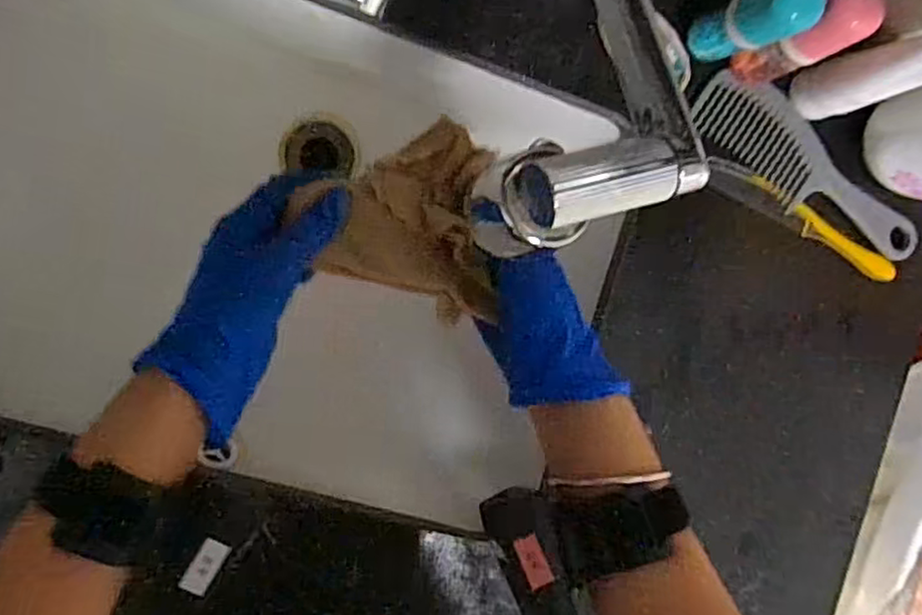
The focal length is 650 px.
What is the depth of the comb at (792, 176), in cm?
47.2
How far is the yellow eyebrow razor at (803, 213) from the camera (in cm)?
48.2
